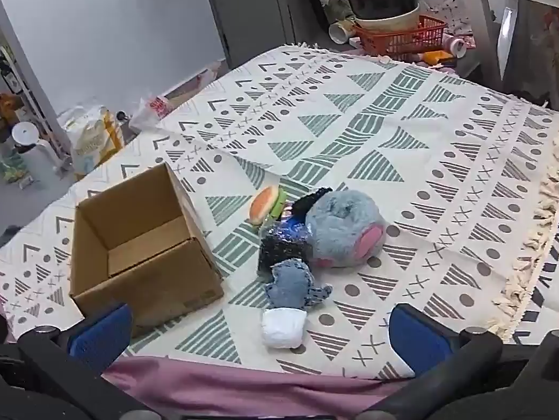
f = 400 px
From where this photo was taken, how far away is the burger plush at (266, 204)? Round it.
20 inches or so.
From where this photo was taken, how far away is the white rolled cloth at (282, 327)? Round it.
15 inches or so.
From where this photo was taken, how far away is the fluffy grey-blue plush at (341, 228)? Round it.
17 inches or so.
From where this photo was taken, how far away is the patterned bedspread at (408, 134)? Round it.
23 inches or so.
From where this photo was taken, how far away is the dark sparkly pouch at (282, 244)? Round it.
17 inches or so.
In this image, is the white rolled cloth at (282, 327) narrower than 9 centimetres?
Yep.
